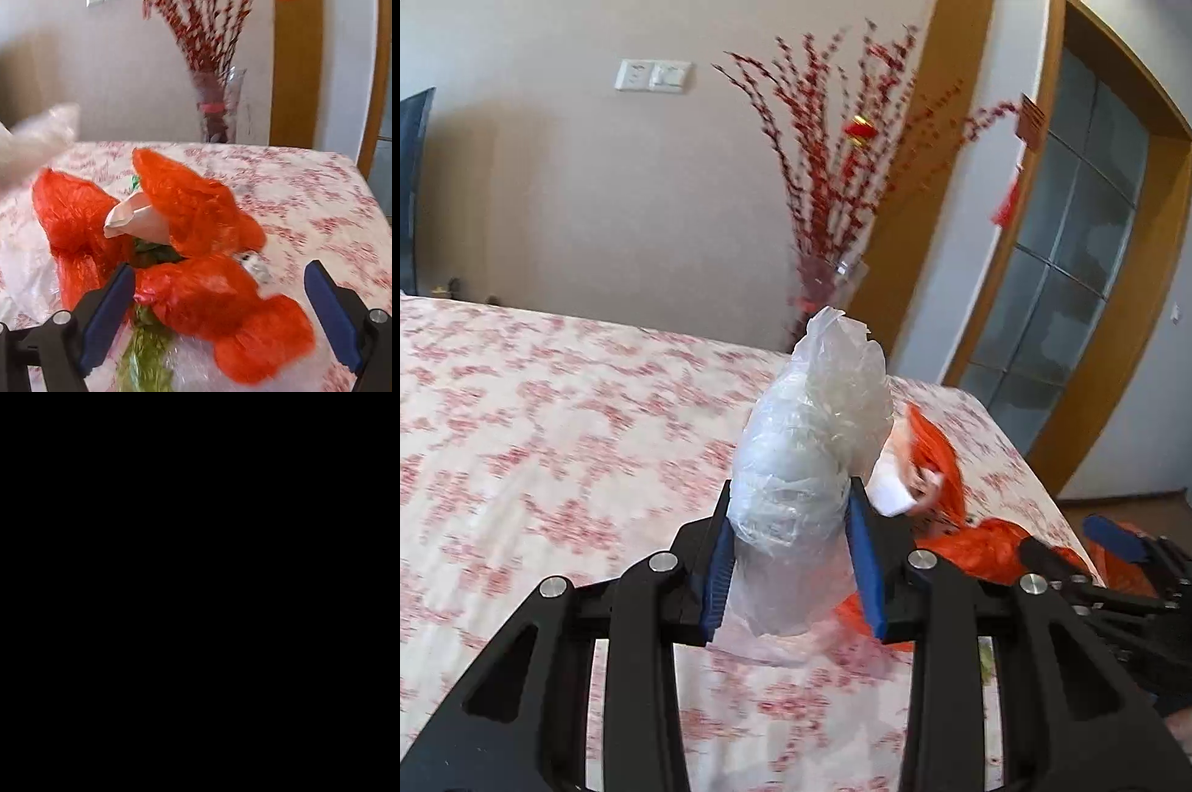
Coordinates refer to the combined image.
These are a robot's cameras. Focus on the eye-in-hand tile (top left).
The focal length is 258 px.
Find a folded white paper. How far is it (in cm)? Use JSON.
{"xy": [139, 219], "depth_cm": 18.9}
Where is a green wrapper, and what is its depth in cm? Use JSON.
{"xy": [147, 370], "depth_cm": 15.3}
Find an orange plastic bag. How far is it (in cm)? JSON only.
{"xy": [198, 236], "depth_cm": 20.6}
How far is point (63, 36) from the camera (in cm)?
74.4
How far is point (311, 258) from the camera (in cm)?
25.8
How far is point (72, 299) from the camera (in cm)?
17.3
